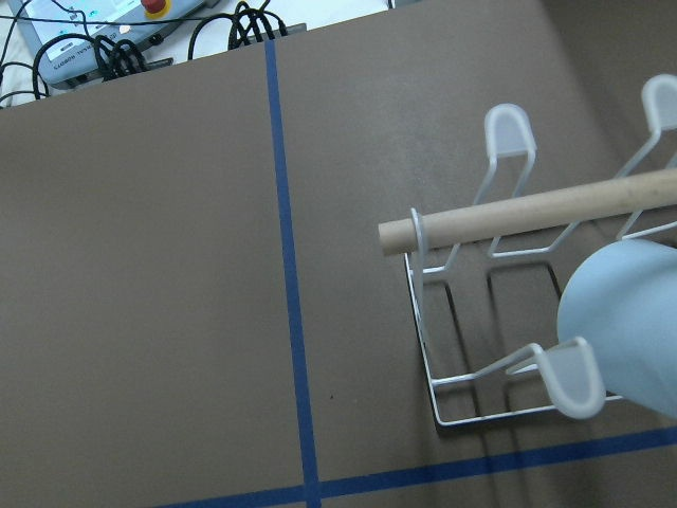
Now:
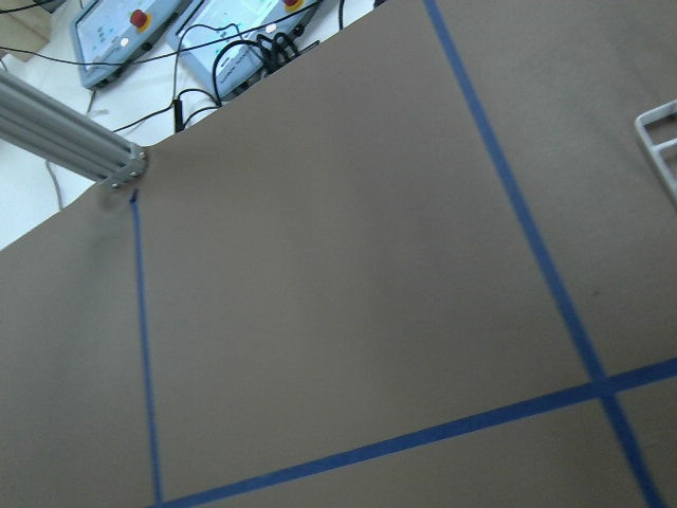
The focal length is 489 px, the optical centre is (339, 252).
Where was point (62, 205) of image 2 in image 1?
out of view
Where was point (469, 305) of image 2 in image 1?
[219, 384]
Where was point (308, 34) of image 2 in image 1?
[167, 46]
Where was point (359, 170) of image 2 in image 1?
[156, 215]
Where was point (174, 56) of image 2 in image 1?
[10, 20]
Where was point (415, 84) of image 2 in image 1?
[234, 144]
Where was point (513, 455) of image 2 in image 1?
out of view
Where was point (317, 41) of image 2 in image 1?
[171, 59]
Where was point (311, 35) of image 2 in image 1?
[170, 48]
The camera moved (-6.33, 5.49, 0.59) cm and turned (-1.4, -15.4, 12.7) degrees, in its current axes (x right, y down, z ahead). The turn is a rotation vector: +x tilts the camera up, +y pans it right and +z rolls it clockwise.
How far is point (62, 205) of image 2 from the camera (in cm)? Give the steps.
Match in image 1: out of view, so can't triangulate
Depth ~ 87.1 cm
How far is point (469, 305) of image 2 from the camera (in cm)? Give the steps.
Match in image 1: (219, 384)
Lens distortion: small
With the camera's turn undone = (219, 384) rotated by (1.4, 15.4, -12.7) degrees = (382, 377)
Parallax in x = 382 - 469 = -87 px
Pixels from centre = 382 - 339 = 43 px
Depth = (focal length * move right - pixels from centre * move ahead) / parallax = (489 * (-6.33) - 43 * 0.59) / (-87) = (-3095.37 - 25.37) / (-87) = -3120.74 / (-87) = 35.9 cm
